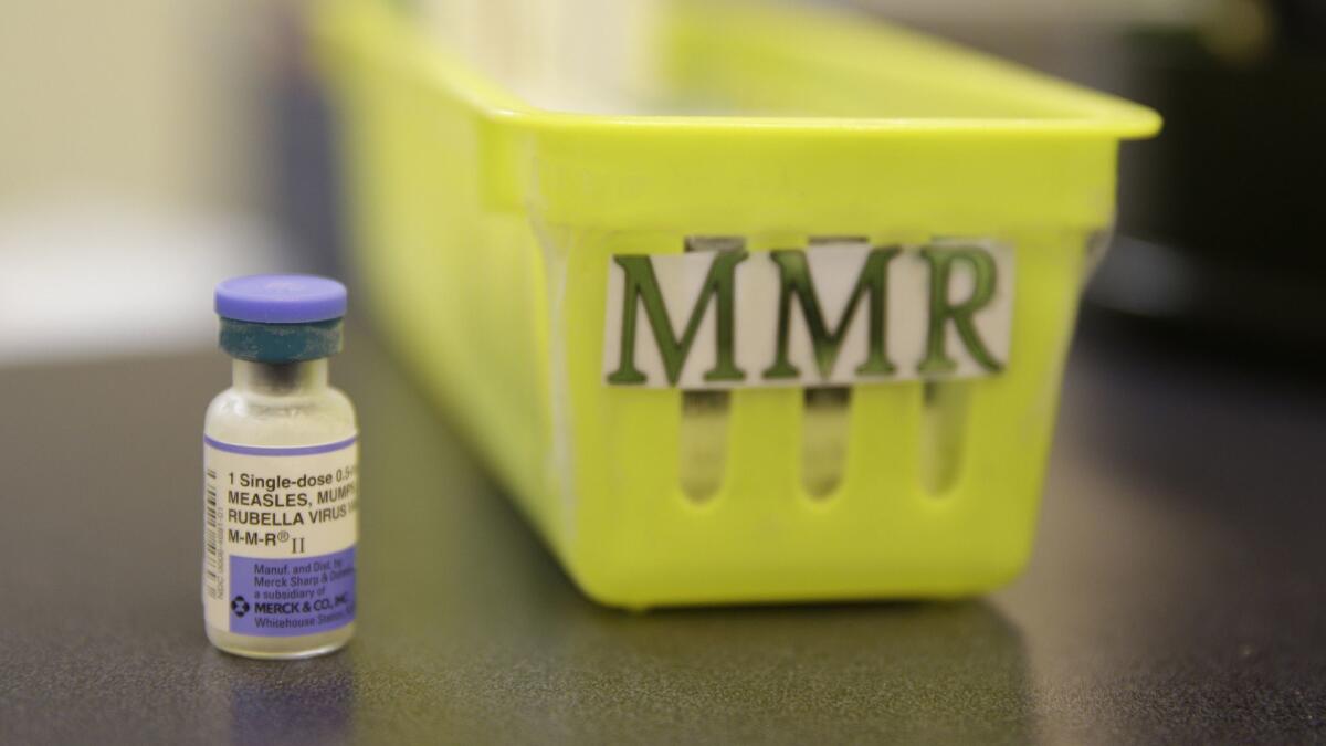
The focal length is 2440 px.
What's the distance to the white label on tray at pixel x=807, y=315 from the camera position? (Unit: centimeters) 27.6 cm
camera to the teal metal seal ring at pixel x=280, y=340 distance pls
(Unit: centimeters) 26.5 cm
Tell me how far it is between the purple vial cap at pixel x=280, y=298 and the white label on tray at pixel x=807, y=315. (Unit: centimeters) 5.9 cm
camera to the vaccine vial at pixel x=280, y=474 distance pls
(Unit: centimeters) 26.5 cm
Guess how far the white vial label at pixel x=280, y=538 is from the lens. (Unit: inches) 10.5 in
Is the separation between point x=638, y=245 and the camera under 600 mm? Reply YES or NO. YES
